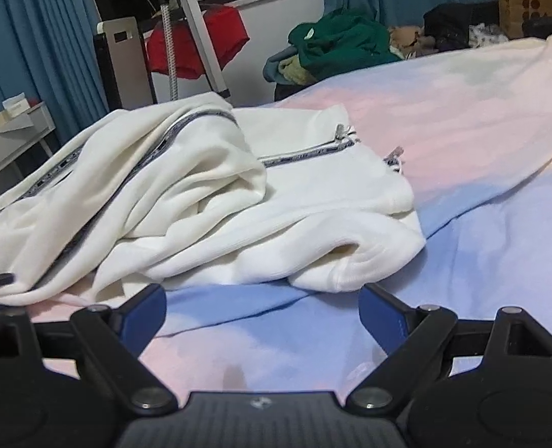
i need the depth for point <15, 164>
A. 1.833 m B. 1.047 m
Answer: A
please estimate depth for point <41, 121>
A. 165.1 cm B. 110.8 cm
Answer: A
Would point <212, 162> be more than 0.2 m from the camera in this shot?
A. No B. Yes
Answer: B
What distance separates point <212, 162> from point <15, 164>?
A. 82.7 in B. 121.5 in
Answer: A
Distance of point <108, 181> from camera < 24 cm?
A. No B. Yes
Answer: A
